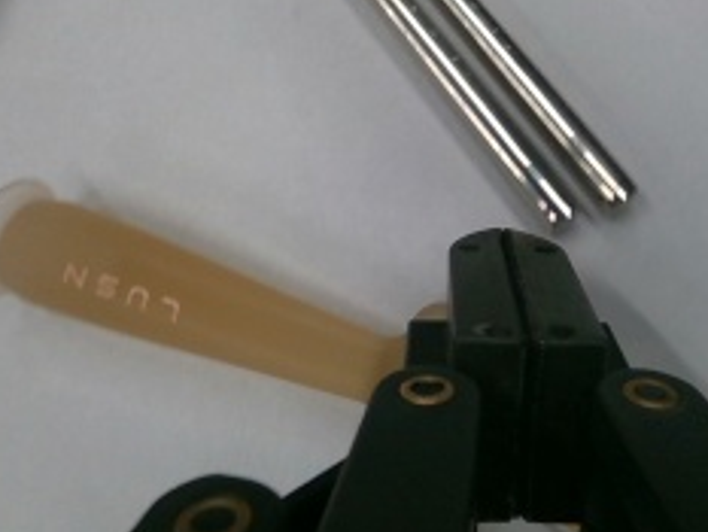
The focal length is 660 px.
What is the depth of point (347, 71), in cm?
12.9
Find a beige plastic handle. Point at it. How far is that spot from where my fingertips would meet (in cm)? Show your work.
Where the fingertips would meet: pixel (485, 285), depth: about 11.2 cm
Beige plastic handle: pixel (156, 305), depth: about 11.0 cm
Forward = object depth - fingertip depth = 11.0 - 11.2 = -0.2 cm
Right of the fingertips: about -5.5 cm
Down from the fingertips: about 0.3 cm
Total distance = sqrt(forward^2 + right^2 + down^2) = sqrt((-0.2)^2 + (-5.5)^2 + 0.3^2) = 5.5 cm
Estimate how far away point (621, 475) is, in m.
0.063
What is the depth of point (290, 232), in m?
0.121
